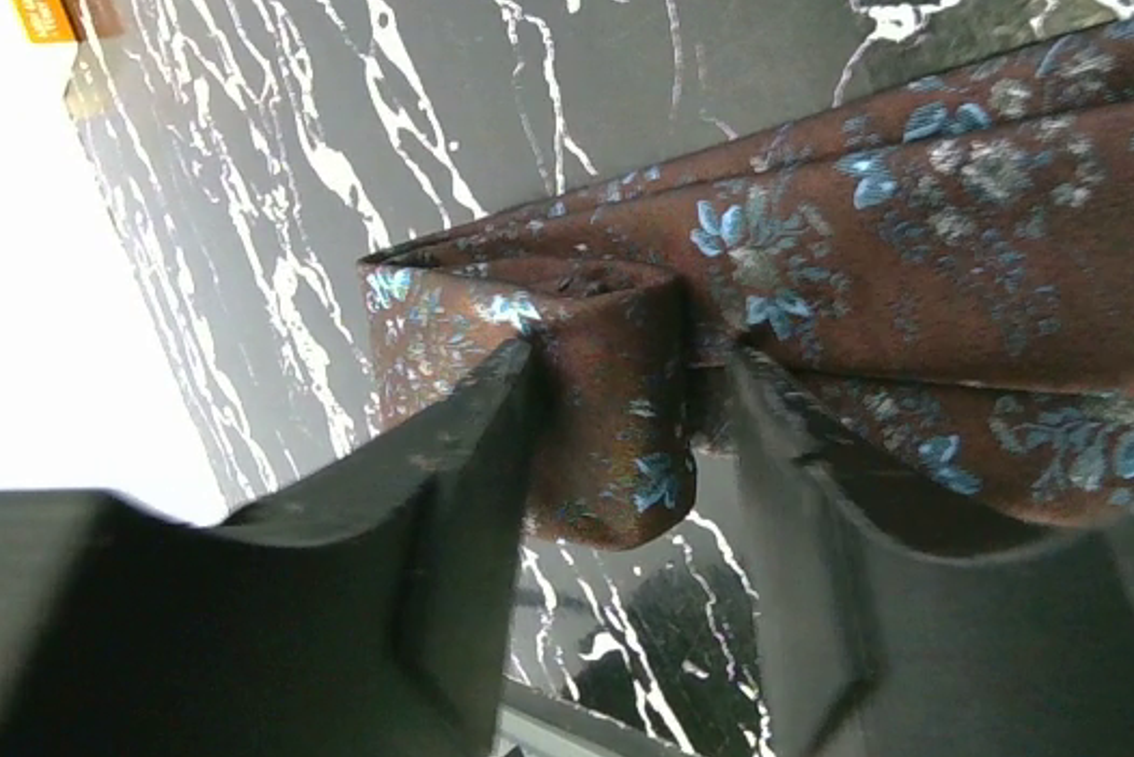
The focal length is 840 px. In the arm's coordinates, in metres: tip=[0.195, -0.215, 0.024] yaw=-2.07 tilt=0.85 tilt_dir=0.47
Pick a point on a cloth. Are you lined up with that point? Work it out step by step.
Cloth: at (1042, 266)
Where the gripper would land if it went straight down: (639, 367)
Gap right in the picture ~ 0.061 m
Gap up in the picture ~ 0.038 m
Picture right, in the arm's axes = (cos(yaw), sin(yaw)) = (cos(-2.07), sin(-2.07)) = (-0.479, -0.878)
Picture up, in the arm's axes = (-sin(yaw), cos(yaw)) = (0.878, -0.479)
Move = gap right * picture right + gap up * picture up = 0.061 * (-0.479, -0.878) + 0.038 * (0.878, -0.479) = (0.004, -0.072) m
Goal = tip + move = (0.195, -0.215) + (0.004, -0.072) = (0.199, -0.287) m
Distance to move = sqrt(0.004**2 + (-0.072)**2) = 0.072 m
Lined up (within 0.02 m)? 0.072 >= 0.02, so no
